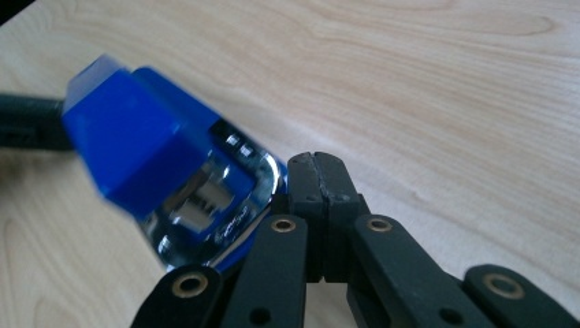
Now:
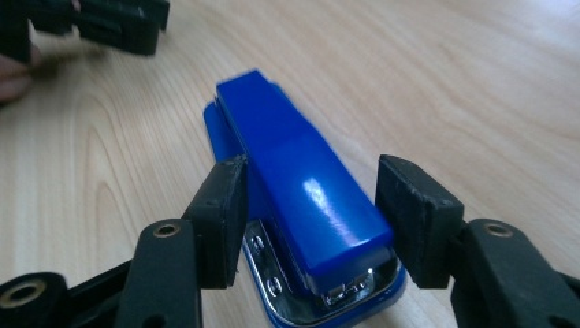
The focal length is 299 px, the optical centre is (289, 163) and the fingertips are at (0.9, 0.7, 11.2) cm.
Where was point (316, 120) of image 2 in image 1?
[200, 84]
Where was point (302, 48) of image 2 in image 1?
[179, 24]
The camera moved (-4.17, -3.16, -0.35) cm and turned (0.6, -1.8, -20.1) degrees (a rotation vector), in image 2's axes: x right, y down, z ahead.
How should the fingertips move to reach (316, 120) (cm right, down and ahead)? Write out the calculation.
Same point in image 1: (200, 84)
Lens distortion: small
With the camera's turn undone = (200, 84) rotated by (-0.6, 1.8, 20.1) degrees = (242, 64)
Disparity in x = 242 - 316 = -74 px
Pixels from centre = 242 - 289 = -47 px
Depth = (focal length × move right - pixels from centre × move ahead) / disparity = (299 × (-4.17) - (-47) × (-0.35)) / (-74) = (-1246.83 - 16.45) / (-74) = -1263.28 / (-74) = 17.1 cm
Right of the camera = (x - centre x) × depth / focal length = (316 - 289) × 17.1 / 299 = 1.5 cm
Down from the camera = (y - centre y) × depth / focal length = (120 - 163) × 17.1 / 299 = -2.5 cm
Offset = (right, down, depth) - fingertips = (1.5, -2.5, 17.1) - (0.9, 0.7, 11.2) = (0.6, -3.2, 5.9) cm
If I closed now, would that point be between the fingertips? no
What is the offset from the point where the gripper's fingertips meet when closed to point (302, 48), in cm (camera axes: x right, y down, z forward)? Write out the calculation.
Same point in image 1: (179, 24)
Lens distortion: small
With the camera's turn undone = (179, 24) rotated by (-0.6, 1.8, 20.1) degrees = (243, 2)
Disparity in x = 243 - 302 = -59 px
Pixels from centre = 243 - 289 = -46 px
Depth = (focal length × move right - pixels from centre × move ahead) / disparity = (299 × (-4.17) - (-46) × (-0.35)) / (-59) = (-1246.83 - 16.1) / (-59) = -1262.93 / (-59) = 21.4 cm
Right of the camera = (x - centre x) × depth / focal length = (302 - 289) × 21.4 / 299 = 0.9 cm
Down from the camera = (y - centre y) × depth / focal length = (48 - 163) × 21.4 / 299 = -8.2 cm
Offset = (right, down, depth) - fingertips = (0.9, -8.2, 21.4) - (0.9, 0.7, 11.2) = (0.0, -8.9, 10.2) cm
If I closed now, would that point be between the fingertips? no
